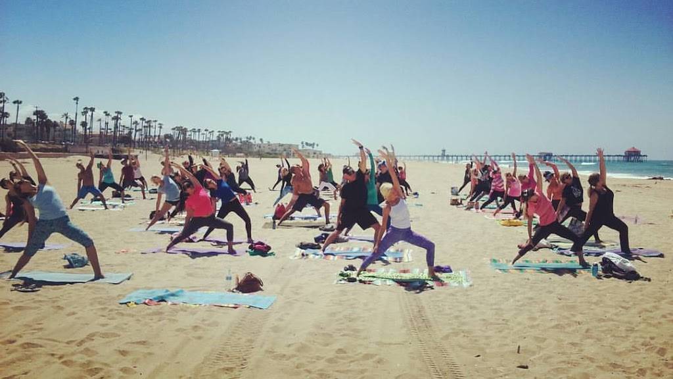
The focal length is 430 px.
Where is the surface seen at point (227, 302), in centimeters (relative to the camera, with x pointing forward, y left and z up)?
(573, 146, -150)

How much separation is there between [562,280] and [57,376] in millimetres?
6825

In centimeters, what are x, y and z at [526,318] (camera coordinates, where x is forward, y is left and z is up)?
(536, -237, -161)

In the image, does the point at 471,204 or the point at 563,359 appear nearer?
the point at 563,359

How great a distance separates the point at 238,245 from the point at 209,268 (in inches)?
74.8

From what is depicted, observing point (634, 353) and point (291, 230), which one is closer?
point (634, 353)

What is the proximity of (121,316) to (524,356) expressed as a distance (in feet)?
15.0

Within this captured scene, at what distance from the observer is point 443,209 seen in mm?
16188

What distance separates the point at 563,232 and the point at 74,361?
7286mm

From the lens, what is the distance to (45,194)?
6.07 metres

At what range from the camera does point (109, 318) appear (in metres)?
5.09

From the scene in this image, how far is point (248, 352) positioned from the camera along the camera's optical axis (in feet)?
14.6

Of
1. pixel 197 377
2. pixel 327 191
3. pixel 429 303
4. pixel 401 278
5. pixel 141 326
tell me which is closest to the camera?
pixel 197 377

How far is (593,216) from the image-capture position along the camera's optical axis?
817cm

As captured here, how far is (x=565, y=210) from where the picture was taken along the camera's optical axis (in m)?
9.91

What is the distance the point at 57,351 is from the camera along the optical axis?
167 inches

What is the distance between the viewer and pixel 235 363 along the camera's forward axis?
13.9 feet

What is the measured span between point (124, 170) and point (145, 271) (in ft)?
39.5

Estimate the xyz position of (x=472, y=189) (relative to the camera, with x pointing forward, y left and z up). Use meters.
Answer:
(16.84, -5.34, -0.01)

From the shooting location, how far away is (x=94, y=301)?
5625 mm

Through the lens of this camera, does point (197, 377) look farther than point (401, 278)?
No

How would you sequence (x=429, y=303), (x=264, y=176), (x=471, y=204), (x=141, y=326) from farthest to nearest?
1. (x=264, y=176)
2. (x=471, y=204)
3. (x=429, y=303)
4. (x=141, y=326)

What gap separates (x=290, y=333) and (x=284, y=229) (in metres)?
6.66
